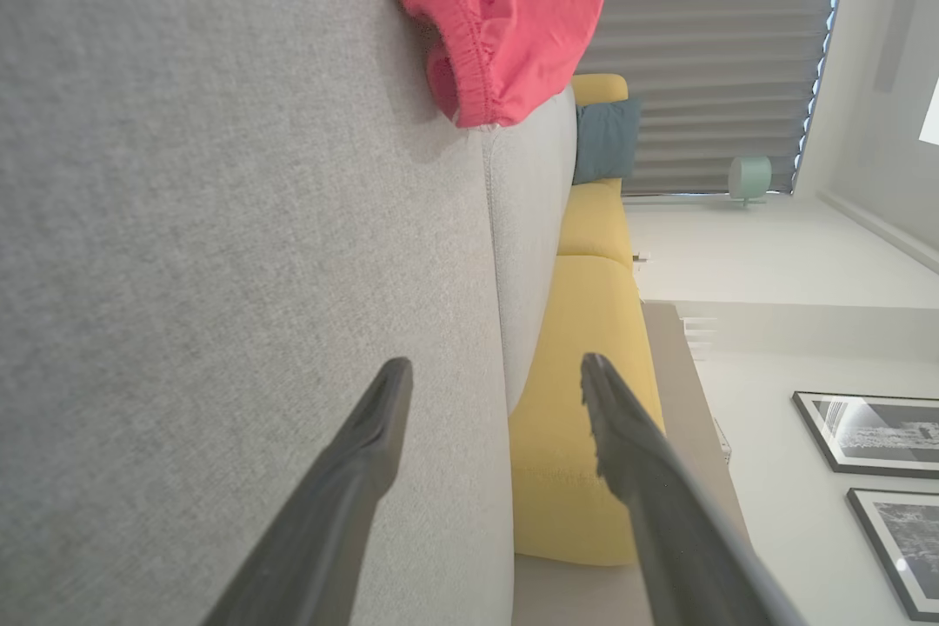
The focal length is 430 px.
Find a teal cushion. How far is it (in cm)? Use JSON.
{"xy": [609, 120], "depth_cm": 254.6}
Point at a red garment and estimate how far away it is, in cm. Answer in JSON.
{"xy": [508, 50], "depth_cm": 21.8}
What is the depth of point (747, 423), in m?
1.70
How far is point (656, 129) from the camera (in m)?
3.39
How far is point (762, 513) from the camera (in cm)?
134.6
